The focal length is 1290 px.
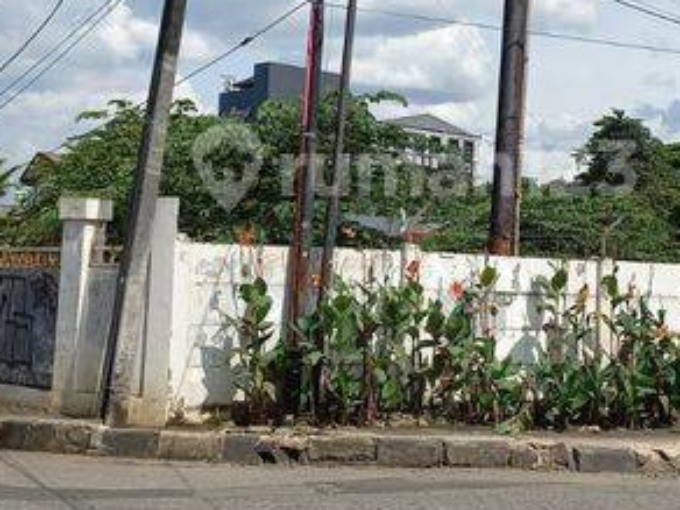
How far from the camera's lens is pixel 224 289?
1233 cm

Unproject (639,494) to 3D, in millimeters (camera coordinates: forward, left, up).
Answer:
(10266, -2378, -1900)

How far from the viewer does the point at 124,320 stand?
12.0 metres

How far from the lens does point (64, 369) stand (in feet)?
42.8

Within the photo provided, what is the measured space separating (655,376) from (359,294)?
3242 mm

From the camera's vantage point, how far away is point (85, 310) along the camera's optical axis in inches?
515

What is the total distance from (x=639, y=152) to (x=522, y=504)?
4410 cm

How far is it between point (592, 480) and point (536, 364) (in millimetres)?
2350

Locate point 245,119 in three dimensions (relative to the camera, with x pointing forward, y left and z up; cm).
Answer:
(2262, 164, 237)

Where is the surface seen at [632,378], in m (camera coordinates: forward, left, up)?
(13.19, -3.00, -1.26)

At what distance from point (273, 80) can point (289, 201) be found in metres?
13.2

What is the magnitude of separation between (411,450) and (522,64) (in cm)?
494

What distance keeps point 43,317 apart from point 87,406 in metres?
1.45

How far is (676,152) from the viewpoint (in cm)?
6915

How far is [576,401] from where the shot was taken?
13.0 meters

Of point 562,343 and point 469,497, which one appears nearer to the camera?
point 469,497

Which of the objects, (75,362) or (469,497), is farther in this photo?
(75,362)

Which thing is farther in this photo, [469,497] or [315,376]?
[315,376]

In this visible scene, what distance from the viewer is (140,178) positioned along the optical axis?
1252cm

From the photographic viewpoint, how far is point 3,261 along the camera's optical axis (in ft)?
48.3

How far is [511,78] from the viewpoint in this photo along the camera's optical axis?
14180 millimetres
